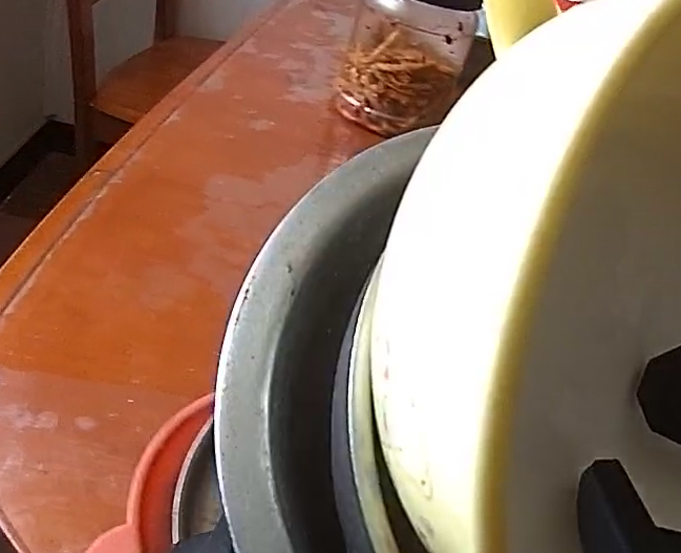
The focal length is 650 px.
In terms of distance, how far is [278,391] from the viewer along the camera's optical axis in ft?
0.327

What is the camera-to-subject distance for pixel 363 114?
50.6 centimetres

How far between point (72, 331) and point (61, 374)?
27 millimetres

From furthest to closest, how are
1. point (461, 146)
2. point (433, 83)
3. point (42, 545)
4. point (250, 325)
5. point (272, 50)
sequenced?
point (272, 50) > point (433, 83) > point (42, 545) > point (250, 325) > point (461, 146)

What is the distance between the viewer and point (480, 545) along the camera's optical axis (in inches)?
2.64

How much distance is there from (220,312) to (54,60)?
1366 mm

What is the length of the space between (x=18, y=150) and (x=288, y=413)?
5.201 ft

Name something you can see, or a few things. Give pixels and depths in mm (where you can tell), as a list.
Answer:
- grey metal plate [288, 417]: 99 mm
- yellow handled bowl [662, 250]

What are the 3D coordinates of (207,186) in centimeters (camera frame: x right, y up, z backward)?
(-8.7, 5.8, -41.1)

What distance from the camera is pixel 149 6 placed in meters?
1.320

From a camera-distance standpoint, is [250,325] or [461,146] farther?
[250,325]

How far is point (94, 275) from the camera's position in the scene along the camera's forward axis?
13.01 inches

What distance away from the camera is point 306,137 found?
48.5 cm

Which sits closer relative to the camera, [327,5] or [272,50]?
[272,50]

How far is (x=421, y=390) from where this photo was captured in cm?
7.6

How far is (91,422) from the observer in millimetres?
265

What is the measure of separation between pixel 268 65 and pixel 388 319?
1.731ft

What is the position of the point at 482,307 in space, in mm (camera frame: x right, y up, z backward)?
(15, -3, -65)
